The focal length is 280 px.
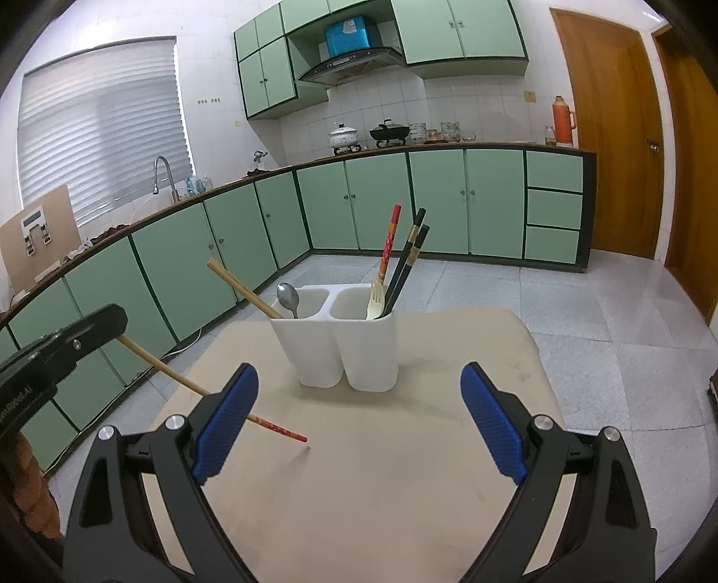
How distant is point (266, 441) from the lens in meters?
0.289

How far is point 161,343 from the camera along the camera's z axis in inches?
48.02

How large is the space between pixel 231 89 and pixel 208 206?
1.426 m

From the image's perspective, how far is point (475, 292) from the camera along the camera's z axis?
1416 mm

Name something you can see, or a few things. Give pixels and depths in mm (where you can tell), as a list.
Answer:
- white two-cup holder [341,350]: 316 mm
- fork [375,301]: 327 mm
- spoon [288,297]: 350 mm
- beige tabletop [404,493]: 214 mm
- red chopstick [388,245]: 319 mm
- single wooden chopstick [180,379]

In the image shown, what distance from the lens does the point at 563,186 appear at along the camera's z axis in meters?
1.170

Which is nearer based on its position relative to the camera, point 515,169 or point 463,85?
point 515,169

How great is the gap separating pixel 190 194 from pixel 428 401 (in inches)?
84.46

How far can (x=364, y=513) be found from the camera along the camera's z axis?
0.201m

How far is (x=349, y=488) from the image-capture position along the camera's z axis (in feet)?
0.747

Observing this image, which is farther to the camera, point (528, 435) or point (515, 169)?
point (515, 169)

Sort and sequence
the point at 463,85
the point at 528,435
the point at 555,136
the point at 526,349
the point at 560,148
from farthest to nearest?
the point at 463,85
the point at 555,136
the point at 560,148
the point at 526,349
the point at 528,435

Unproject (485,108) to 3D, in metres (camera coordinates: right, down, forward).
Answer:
(0.917, -1.367, 1.539)

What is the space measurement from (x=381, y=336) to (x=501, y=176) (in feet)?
4.933

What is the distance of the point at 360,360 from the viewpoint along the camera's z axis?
316 millimetres

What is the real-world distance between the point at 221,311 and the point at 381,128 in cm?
163.1

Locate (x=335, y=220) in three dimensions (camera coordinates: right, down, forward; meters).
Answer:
(-0.193, -0.565, 2.062)

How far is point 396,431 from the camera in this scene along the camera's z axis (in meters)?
0.283
